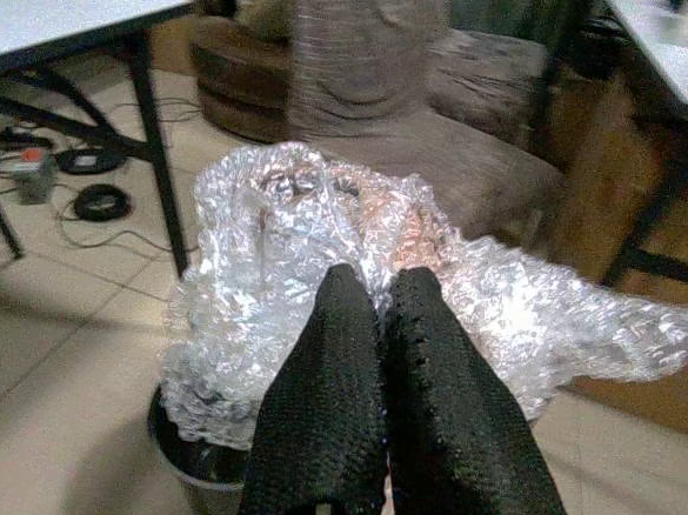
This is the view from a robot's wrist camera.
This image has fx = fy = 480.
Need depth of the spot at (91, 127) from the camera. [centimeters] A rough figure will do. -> 79 cm
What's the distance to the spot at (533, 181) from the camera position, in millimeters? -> 920 mm
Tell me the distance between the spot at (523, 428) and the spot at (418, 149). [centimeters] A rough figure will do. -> 96 cm
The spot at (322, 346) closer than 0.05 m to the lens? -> No
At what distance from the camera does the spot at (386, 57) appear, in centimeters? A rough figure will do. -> 105 cm
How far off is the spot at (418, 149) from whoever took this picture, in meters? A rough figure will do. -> 0.98 m
